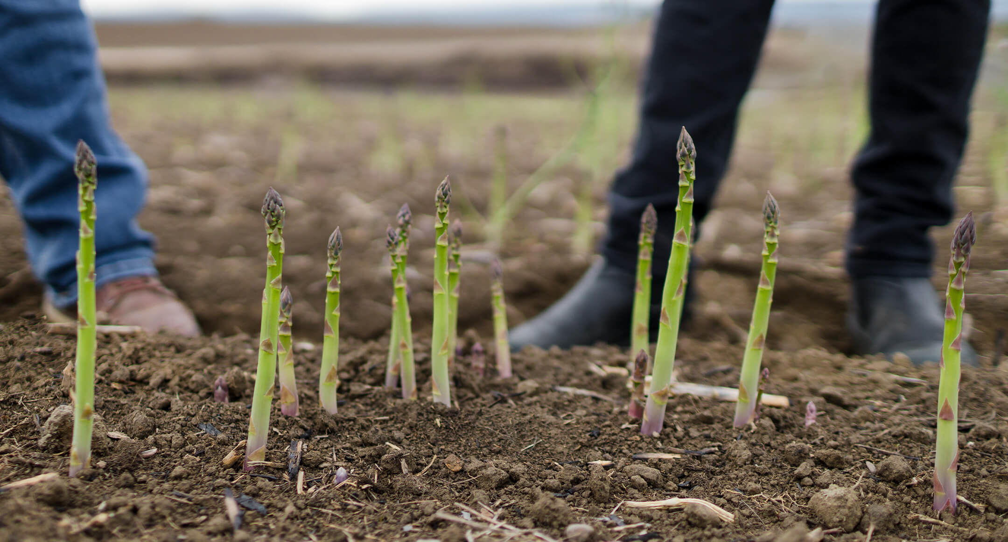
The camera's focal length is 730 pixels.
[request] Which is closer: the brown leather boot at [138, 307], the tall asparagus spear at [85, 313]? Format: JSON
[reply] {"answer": "tall asparagus spear"}
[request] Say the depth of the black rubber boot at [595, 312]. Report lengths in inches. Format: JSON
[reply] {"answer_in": 33.9}
